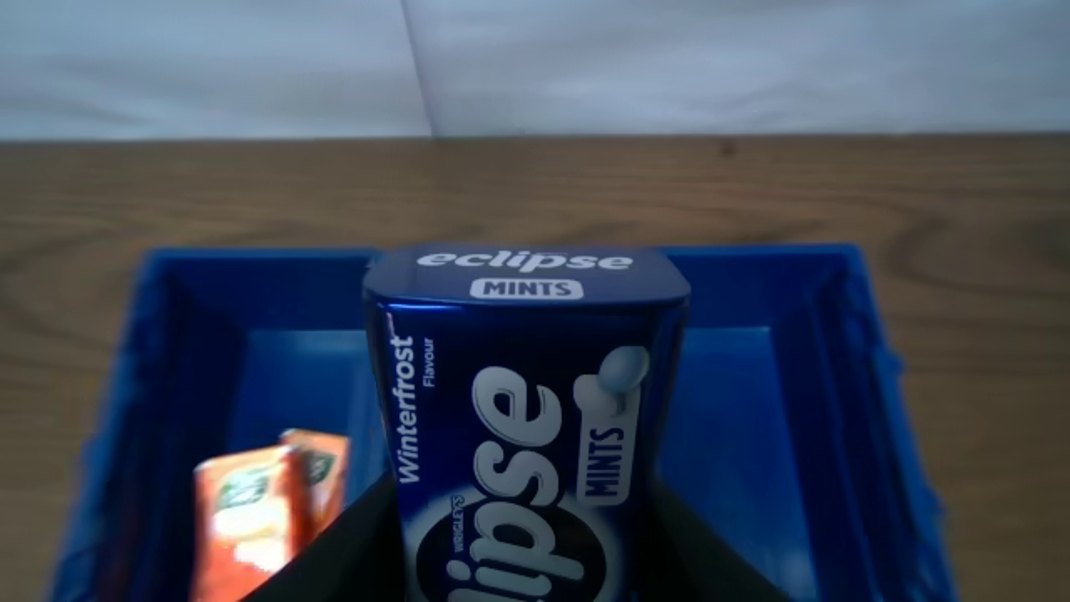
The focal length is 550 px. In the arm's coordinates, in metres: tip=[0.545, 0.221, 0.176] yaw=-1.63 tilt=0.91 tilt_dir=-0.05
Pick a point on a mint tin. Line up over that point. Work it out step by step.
Mint tin: pixel (527, 402)
Spot straight below the gripper: (533, 474)
Error right in the picture ~ 0.000 m
Error up in the picture ~ 0.004 m
Picture right, in the arm's axes = (cos(yaw), sin(yaw)) = (cos(-1.63), sin(-1.63)) = (-0.059, -0.998)
Picture up, in the arm's axes = (-sin(yaw), cos(yaw)) = (0.998, -0.059)
Move = error right * picture right + error up * picture up = 0.000 * (-0.059, -0.998) + 0.004 * (0.998, -0.059) = (0.004, 0.000) m
New position = tip + move = (0.545, 0.221) + (0.004, 0.000) = (0.549, 0.221) m
Length of the move = sqrt(0.004**2 + 0.000**2) = 0.004 m
Lined up already (within 0.02 m)? 0.004 < 0.02, so yes
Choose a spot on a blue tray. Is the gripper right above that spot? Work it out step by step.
Blue tray: pixel (818, 285)
Spot straight below the gripper: (533, 474)
Error right in the picture ~ 0.126 m
Error up in the picture ~ 0.100 m
Picture right, in the arm's axes = (cos(yaw), sin(yaw)) = (cos(-1.63), sin(-1.63)) = (-0.059, -0.998)
Picture up, in the arm's axes = (-sin(yaw), cos(yaw)) = (0.998, -0.059)
Move = error right * picture right + error up * picture up = 0.126 * (-0.059, -0.998) + 0.100 * (0.998, -0.059) = (0.092, -0.132) m
New position = tip + move = (0.545, 0.221) + (0.092, -0.132) = (0.637, 0.089) m
Length of the move = sqrt(0.092**2 + (-0.132)**2) = 0.161 m
Lined up (within 0.02 m)? 0.161 >= 0.02, so no
